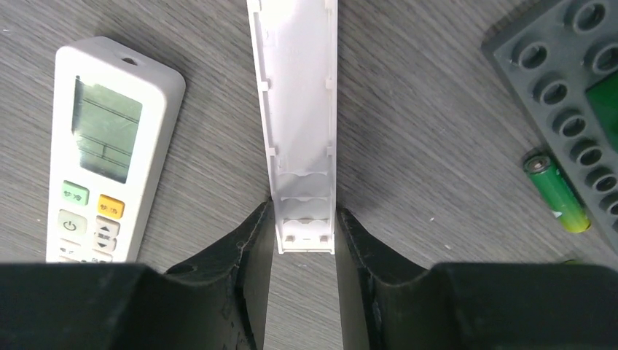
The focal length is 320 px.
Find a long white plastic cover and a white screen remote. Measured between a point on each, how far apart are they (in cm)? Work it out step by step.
Long white plastic cover: at (292, 23), depth ~ 10.4 cm
White screen remote: at (119, 91), depth ~ 10.2 cm
Gap in the image plane ~ 6.1 cm
Depth gap = 10.4 - 10.2 = 0.2 cm
Straight-line distance = sqrt(gap in the image plane**2 + depth gap**2) = sqrt(6.1**2 + 0.2**2) = 6.1 cm
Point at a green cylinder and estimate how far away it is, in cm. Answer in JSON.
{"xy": [541, 170], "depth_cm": 12.4}
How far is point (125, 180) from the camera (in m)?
0.122
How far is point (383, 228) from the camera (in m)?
0.156
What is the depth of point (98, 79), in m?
0.101
